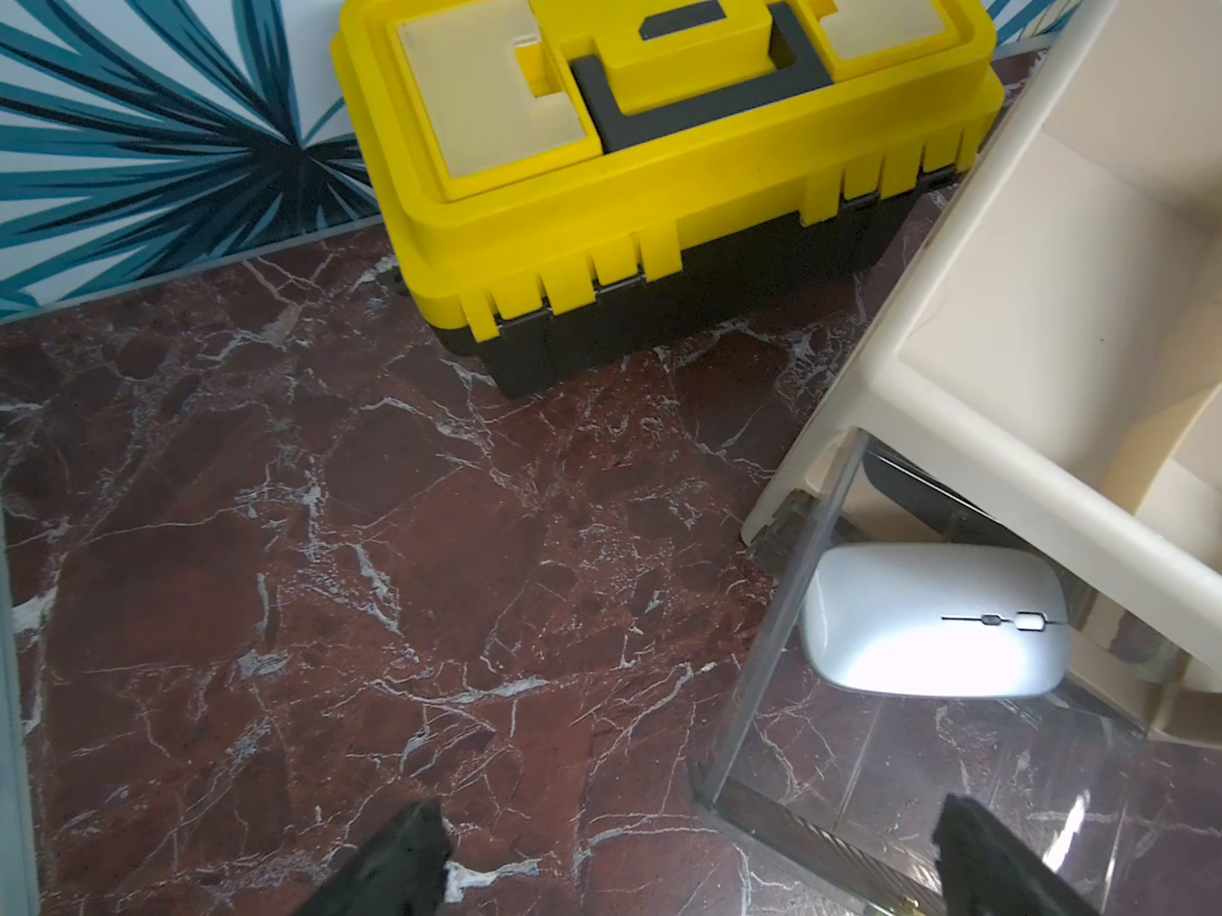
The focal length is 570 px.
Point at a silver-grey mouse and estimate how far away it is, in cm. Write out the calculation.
Location: (923, 619)
Opposite edges: (802, 619), (1065, 622)
Size in pixels = sqrt((1065 - 802)^2 + (622 - 619)^2) = 263 px
Physical size ≈ 10.3 cm
Distance from the camera = focal length * physical size / size in pixels = 570 * 10.3 / 263 = 22.3 cm
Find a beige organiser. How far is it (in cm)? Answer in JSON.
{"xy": [1209, 135], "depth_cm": 21.2}
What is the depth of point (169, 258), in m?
0.45
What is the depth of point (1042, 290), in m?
0.21
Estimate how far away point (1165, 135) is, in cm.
21.7
